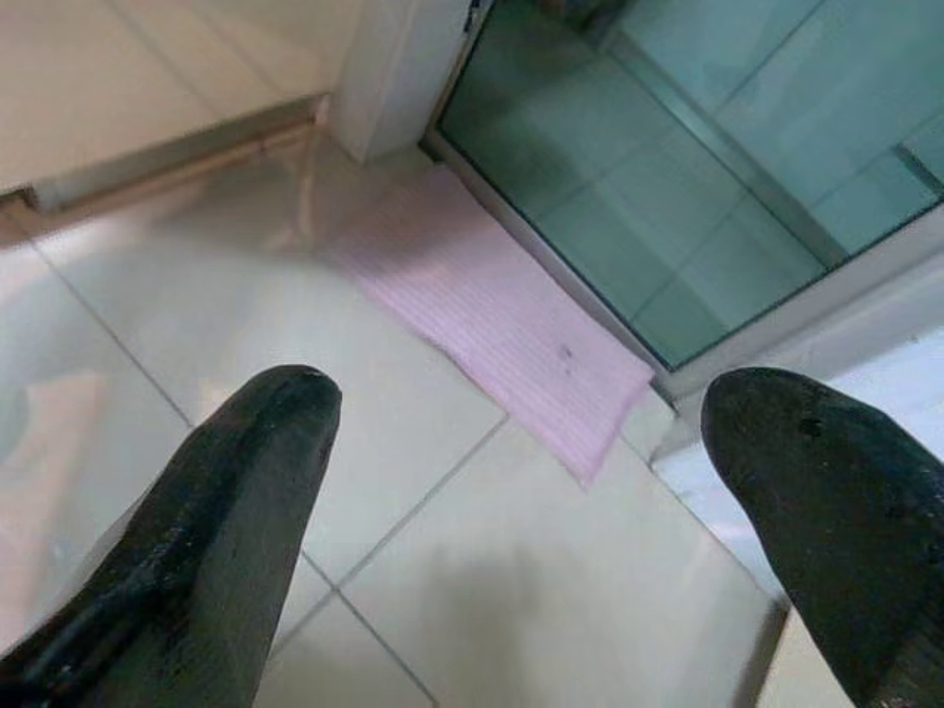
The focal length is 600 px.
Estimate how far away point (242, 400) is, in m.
0.08
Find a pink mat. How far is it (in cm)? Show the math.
Pixel: (494, 319)
Edges: (378, 205), (620, 426)
Size in the image = sqrt((620 - 378)^2 + (426 - 205)^2) = 328 px
Real size ≈ 54.5 cm
Distance from the camera = focal length * real size / size in the image = 600 * 54.5 / 328 = 99.7 cm
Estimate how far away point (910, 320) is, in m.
0.66
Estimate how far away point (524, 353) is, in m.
0.98
